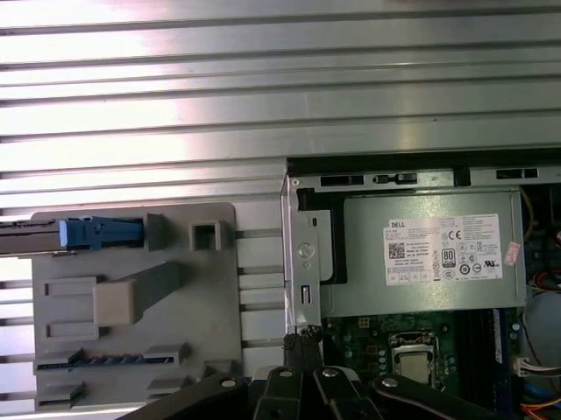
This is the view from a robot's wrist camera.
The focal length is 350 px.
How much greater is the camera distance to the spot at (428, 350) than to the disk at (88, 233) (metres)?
0.122 m
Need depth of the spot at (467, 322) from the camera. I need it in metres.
0.360 m
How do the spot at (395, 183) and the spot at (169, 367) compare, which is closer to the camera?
the spot at (395, 183)
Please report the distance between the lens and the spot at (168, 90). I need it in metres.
0.382 m
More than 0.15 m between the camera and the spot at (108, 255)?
yes
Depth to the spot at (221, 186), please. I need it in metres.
0.381 m
